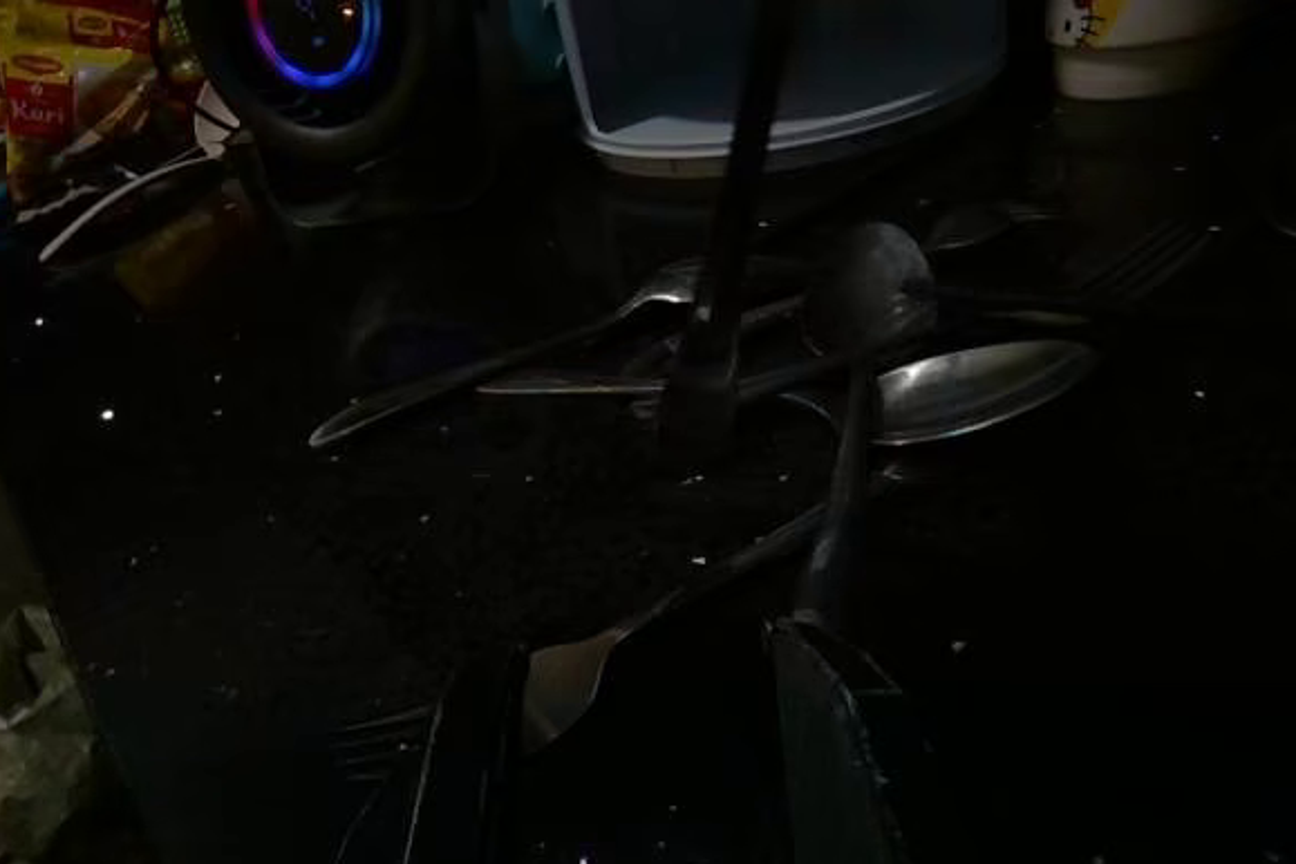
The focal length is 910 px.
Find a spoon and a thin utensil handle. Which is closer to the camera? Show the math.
Spoon: pixel (945, 397), depth ~ 23.4 cm
Thin utensil handle: pixel (397, 401), depth ~ 31.0 cm
Depths: 23.4 < 31.0
Answer: spoon
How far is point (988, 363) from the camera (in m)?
0.23
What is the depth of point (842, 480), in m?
0.22
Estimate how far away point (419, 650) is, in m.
0.20
